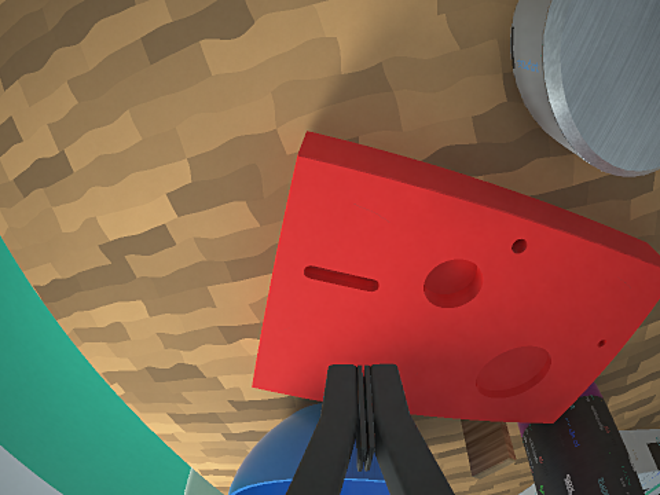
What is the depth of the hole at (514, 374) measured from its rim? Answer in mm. 5
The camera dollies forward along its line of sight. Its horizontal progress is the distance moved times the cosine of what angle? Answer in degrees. 58
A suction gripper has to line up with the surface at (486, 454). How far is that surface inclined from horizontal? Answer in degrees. 90
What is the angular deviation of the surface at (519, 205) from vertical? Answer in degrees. 0
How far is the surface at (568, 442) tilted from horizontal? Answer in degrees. 90
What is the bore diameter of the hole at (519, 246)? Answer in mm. 7
